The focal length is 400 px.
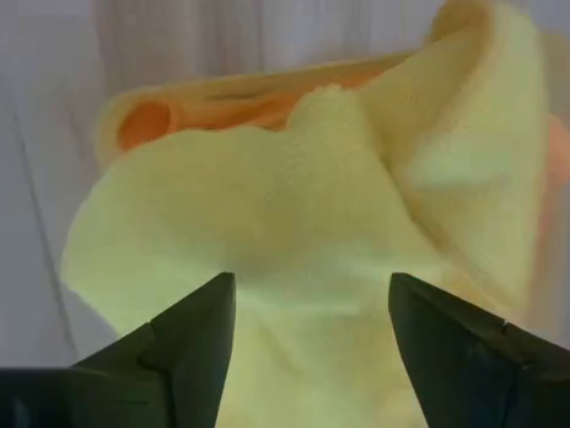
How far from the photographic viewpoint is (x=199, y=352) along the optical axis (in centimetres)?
7.2

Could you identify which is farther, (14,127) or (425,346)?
(14,127)

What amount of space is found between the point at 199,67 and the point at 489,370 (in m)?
0.181

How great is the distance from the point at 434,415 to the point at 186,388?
2.08 inches

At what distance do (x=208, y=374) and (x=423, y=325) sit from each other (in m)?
0.047

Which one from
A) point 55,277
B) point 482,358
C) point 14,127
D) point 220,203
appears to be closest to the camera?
point 482,358

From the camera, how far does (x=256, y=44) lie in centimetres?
19.8

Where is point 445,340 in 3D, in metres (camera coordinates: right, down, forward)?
(0.031, 0.025, 0.078)

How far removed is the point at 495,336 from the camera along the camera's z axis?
0.069 m

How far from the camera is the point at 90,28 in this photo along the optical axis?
18.3 centimetres

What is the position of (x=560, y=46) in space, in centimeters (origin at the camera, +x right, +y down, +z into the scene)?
(15.6, -9.5, 22.9)

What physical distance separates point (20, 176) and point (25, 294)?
66 mm

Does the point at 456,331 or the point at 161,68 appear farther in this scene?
the point at 161,68

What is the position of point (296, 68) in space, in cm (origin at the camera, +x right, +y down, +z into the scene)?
(0.6, -7.4, 20.5)

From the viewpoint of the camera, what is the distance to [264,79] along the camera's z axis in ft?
0.631

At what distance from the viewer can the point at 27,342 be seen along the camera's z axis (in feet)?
0.725

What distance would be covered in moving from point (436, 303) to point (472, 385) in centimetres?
1.8

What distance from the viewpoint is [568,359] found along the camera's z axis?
0.061 metres

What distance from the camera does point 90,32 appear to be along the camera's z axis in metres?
0.183

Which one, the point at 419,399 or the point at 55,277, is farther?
the point at 55,277

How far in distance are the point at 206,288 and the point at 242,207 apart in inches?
1.67

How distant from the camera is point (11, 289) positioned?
211mm

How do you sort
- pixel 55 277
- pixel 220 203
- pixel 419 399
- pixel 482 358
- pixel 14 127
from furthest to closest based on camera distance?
pixel 55 277 → pixel 14 127 → pixel 220 203 → pixel 419 399 → pixel 482 358
